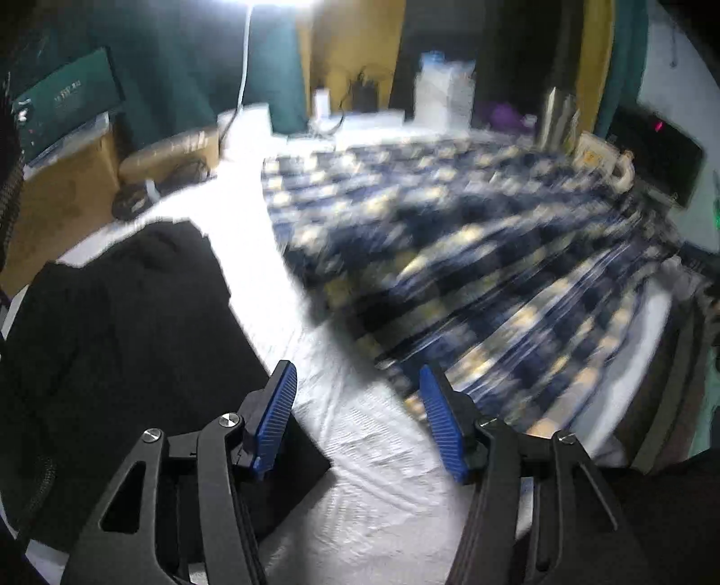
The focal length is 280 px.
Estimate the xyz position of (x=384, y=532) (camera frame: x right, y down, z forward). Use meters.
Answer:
(0.013, 0.102, 0.088)

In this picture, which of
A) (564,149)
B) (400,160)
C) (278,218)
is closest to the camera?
(278,218)

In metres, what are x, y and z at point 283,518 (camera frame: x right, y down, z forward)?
(-0.032, 0.097, 0.090)

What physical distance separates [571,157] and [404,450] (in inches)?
25.16

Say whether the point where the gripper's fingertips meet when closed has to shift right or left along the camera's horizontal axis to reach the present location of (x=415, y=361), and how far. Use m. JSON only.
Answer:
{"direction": "right", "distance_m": 0.032}

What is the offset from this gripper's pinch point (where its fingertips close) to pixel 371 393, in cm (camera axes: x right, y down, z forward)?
(0.8, 1.3, 0.3)

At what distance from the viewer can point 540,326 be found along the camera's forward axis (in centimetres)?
14.6

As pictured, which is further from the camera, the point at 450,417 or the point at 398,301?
the point at 398,301

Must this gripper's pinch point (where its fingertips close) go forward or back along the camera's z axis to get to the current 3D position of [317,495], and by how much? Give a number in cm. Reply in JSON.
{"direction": "back", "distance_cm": 3.1}

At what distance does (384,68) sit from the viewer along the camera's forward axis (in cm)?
40.7

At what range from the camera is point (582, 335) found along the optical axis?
145 millimetres

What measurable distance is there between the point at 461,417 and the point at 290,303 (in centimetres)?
12.4

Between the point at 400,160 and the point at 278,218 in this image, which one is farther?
the point at 400,160

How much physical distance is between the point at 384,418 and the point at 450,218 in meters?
0.131

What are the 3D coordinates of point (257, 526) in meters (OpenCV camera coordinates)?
(-0.042, 0.098, 0.083)

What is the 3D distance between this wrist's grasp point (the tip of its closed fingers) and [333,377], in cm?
1.5

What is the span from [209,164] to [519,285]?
40.4cm

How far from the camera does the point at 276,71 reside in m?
0.314

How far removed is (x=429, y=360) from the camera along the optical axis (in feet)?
0.461

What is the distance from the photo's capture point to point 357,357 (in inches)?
5.78

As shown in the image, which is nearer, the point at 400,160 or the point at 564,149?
the point at 400,160

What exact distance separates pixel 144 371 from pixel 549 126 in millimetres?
693

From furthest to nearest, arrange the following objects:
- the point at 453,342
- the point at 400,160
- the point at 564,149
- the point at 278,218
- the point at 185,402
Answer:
1. the point at 564,149
2. the point at 400,160
3. the point at 278,218
4. the point at 453,342
5. the point at 185,402

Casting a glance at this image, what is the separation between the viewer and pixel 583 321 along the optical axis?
0.151 meters

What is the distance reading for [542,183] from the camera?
24.7cm

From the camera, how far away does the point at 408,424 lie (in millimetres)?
123

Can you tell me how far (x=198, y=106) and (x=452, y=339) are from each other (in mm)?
490
